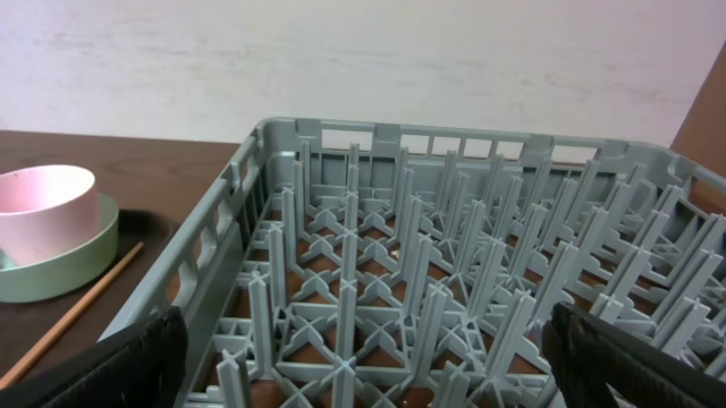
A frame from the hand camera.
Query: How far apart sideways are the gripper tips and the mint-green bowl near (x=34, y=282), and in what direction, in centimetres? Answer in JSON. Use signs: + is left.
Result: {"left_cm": 24.9}
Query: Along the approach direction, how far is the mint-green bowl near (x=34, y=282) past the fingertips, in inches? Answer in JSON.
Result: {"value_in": 6.1}
